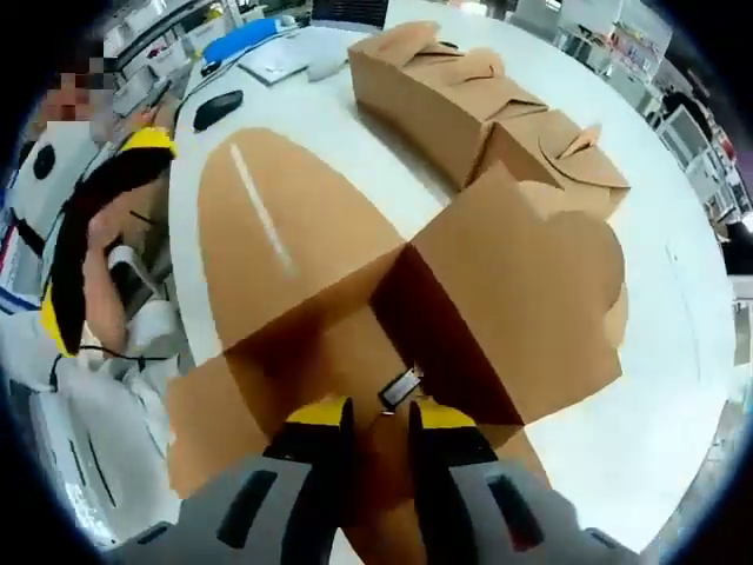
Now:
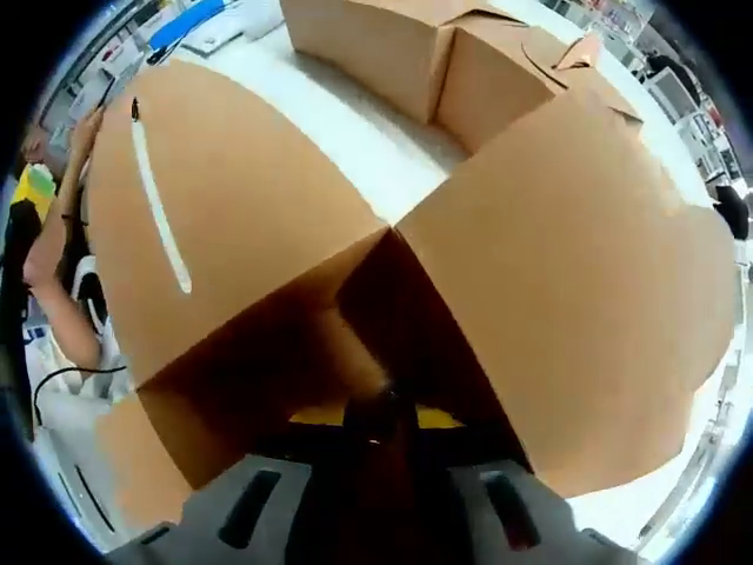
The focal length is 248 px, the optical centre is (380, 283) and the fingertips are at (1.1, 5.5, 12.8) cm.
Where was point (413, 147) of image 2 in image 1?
[446, 201]
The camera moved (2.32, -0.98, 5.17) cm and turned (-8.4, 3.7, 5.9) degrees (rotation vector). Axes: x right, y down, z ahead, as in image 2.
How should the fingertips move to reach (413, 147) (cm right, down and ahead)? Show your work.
Same point in image 1: (446, 201)
Lens distortion: too large to triangulate
Estimated depth ≈ 14.2 cm
Right of the camera ≈ 2.2 cm
Down from the camera ≈ -8.8 cm
From the fingertips = (right, down, depth) - fingertips = (2.2, -8.8, 14.2) - (1.1, 5.5, 12.8) = (1.1, -14.3, 1.4) cm
Is that point where the fingertips would close? no
